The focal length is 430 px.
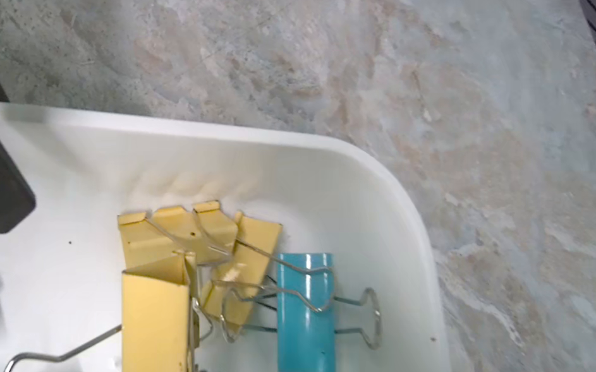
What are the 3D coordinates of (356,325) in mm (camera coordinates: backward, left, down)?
(-203, -24, 60)

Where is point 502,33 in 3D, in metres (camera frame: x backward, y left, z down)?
(-0.386, -0.146, -0.106)

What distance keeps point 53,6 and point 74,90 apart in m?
0.05

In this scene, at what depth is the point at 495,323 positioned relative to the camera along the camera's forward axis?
0.946 feet

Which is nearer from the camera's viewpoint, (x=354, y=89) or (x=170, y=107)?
(x=170, y=107)

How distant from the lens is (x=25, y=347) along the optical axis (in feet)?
0.48

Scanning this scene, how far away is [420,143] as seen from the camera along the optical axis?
0.30m

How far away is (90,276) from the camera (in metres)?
0.17

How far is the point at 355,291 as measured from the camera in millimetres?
202

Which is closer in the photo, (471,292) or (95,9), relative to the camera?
(95,9)

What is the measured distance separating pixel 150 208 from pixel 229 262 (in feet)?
0.14

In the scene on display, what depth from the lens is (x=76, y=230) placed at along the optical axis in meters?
0.17

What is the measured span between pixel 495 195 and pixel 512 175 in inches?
0.95

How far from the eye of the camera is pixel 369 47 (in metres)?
0.31

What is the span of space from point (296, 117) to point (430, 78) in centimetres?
11.4

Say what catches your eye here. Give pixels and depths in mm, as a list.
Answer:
- yellow clip (156, 354): 119 mm
- storage box (390, 215): 187 mm

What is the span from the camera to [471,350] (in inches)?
10.71

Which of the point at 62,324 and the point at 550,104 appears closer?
the point at 62,324
